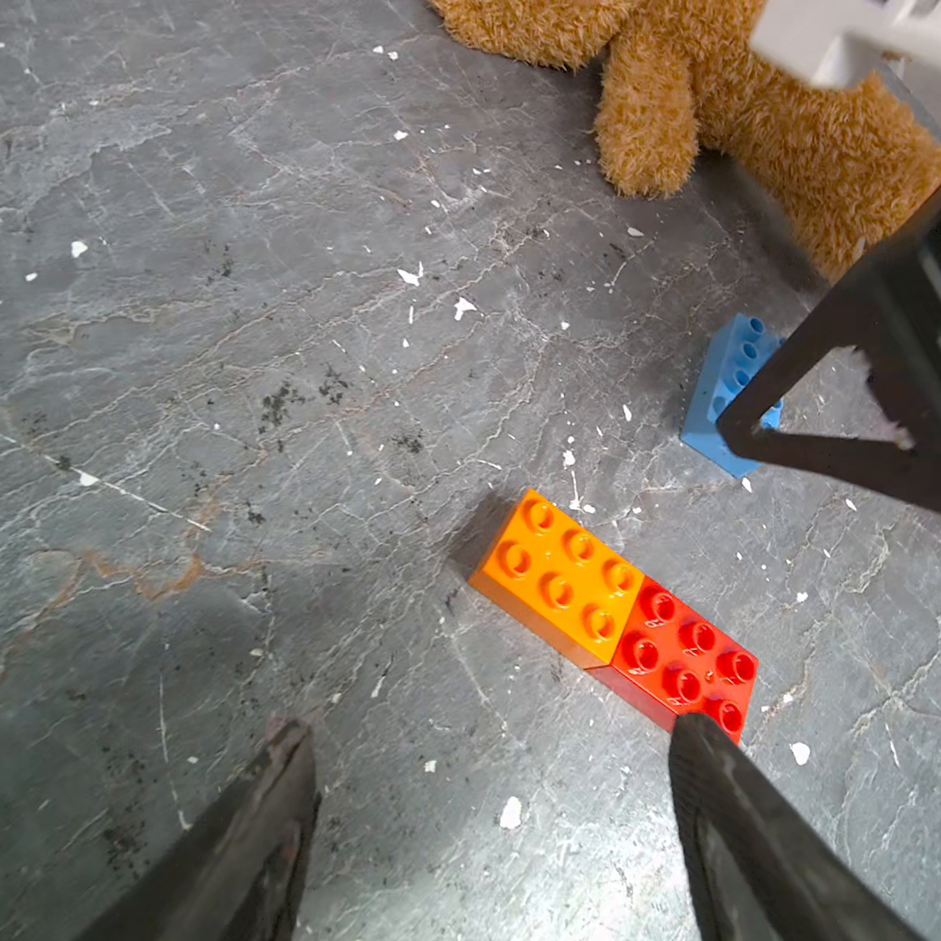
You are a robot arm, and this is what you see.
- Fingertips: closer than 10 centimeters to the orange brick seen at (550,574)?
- Yes
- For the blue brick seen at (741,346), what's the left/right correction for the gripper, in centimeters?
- 11 centimeters right
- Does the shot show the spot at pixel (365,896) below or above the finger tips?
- Below
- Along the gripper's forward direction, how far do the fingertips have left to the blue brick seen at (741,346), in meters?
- 0.17 meters
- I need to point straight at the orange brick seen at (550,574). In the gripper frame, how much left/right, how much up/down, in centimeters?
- 2 centimeters right, 2 centimeters down
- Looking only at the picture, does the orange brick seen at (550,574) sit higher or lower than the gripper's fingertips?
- Higher
